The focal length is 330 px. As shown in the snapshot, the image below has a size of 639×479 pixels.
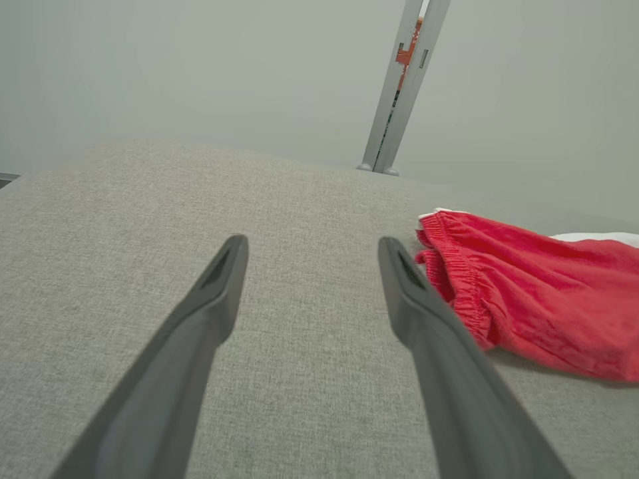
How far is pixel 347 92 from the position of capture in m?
0.690

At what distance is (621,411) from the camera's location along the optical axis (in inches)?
8.72

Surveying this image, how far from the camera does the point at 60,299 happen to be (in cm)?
20.8

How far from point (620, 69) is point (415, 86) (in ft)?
1.393

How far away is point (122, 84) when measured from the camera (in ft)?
2.188

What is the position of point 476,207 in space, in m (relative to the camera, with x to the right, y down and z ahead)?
(0.196, -0.041, 0.416)

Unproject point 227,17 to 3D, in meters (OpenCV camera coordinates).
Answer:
(-0.179, -0.432, 0.600)

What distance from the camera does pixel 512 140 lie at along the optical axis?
75.6 cm

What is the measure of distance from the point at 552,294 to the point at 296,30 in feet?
2.044

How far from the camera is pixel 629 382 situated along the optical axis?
0.239 meters

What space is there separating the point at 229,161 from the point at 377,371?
30.5 centimetres

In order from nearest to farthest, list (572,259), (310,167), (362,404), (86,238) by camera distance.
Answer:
(362,404) → (86,238) → (572,259) → (310,167)

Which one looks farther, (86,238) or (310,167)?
(310,167)

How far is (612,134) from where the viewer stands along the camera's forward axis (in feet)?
2.460

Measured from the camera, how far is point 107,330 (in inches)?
7.78

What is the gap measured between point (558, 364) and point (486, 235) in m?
0.109

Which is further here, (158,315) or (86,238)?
(86,238)
